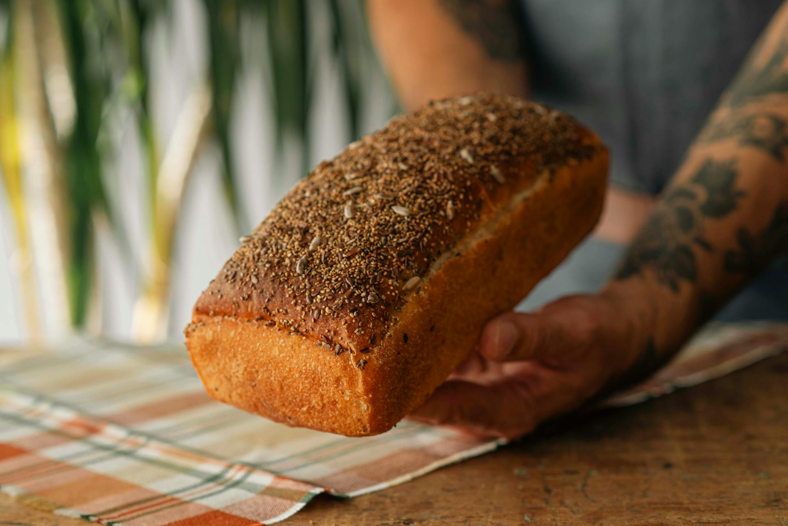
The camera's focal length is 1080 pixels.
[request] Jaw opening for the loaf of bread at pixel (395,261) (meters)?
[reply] My estimate is 0.105 meters.
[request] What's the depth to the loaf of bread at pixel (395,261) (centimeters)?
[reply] Estimated at 45.2 centimeters.
